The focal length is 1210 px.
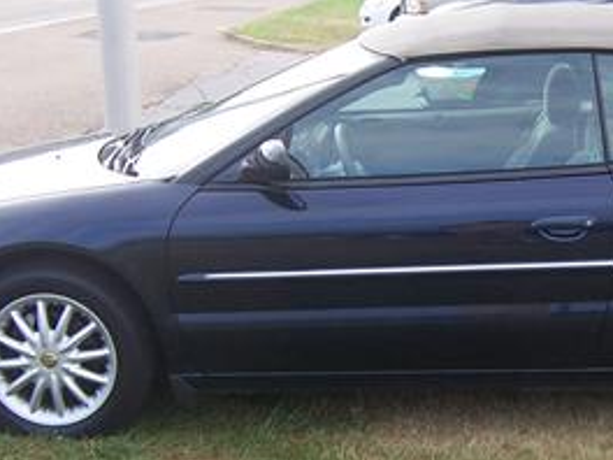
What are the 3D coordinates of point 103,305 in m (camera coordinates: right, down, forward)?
(-0.65, 0.25, 4.08)

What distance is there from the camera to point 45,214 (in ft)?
13.6

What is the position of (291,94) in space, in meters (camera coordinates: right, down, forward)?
(-0.05, -0.47, 4.27)

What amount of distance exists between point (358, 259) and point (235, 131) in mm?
663

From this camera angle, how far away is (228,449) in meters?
4.05

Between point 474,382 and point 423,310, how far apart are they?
319 mm

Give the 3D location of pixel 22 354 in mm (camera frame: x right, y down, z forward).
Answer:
(-929, 413, 4177)

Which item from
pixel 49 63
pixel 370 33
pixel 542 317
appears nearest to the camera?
pixel 542 317

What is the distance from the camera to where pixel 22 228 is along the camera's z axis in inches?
163

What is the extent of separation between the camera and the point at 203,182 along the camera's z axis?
4.08 metres

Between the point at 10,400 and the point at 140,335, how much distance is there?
49cm

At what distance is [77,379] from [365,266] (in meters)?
1.05

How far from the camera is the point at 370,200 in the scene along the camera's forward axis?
13.0 ft

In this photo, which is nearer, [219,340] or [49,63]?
[219,340]

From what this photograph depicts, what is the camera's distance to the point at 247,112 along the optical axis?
14.3 ft

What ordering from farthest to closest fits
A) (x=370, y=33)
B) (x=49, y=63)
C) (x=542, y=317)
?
1. (x=49, y=63)
2. (x=370, y=33)
3. (x=542, y=317)

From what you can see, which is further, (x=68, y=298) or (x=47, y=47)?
(x=47, y=47)

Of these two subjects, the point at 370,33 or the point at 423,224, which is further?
the point at 370,33

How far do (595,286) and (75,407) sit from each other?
5.83ft

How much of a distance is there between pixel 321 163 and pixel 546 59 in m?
0.85

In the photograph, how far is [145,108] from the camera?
12972mm

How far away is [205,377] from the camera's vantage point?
409 centimetres

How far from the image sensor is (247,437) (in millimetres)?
4126
